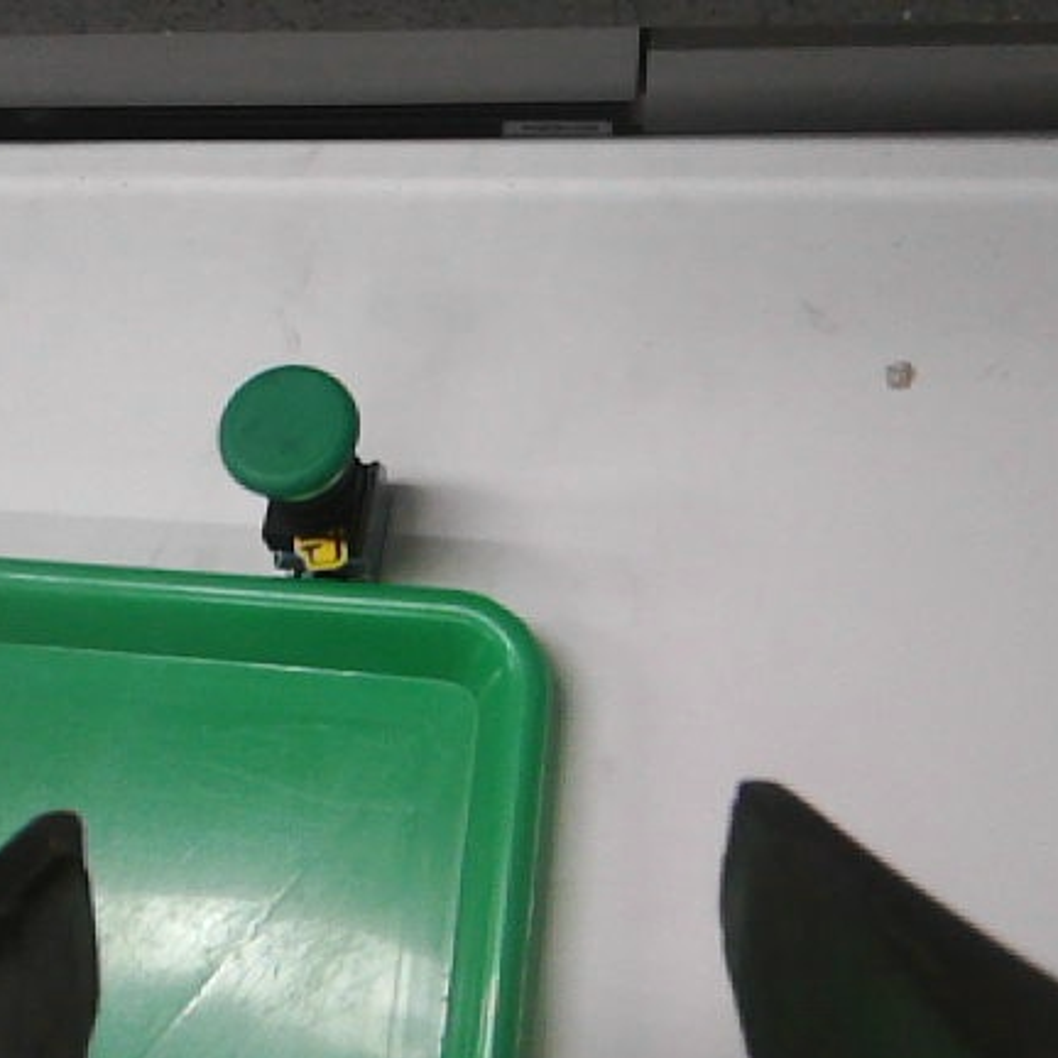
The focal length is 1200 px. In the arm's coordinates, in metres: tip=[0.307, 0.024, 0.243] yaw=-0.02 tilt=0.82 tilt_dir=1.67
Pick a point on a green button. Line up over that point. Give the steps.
Green button: pixel (290, 427)
Spot straight below the gripper: (531, 1051)
Error right in the picture ≈ -0.051 m
Error up in the picture ≈ 0.147 m
Picture right, in the arm's axes = (cos(yaw), sin(yaw)) = (cos(-0.02), sin(-0.02)) = (1.000, -0.020)
Picture up, in the arm's axes = (-sin(yaw), cos(yaw)) = (0.020, 1.000)
Move = error right × picture right + error up × picture up = -0.051 × (1.000, -0.020) + 0.147 × (0.020, 1.000) = (-0.048, 0.148) m
Target = tip + move = (0.307, 0.024) + (-0.048, 0.148) = (0.259, 0.172) m
Length of the move = √((-0.048)² + 0.148²) = 0.156 m
Lined up before the move (within 0.02 m)? 0.156 ≥ 0.02, so no
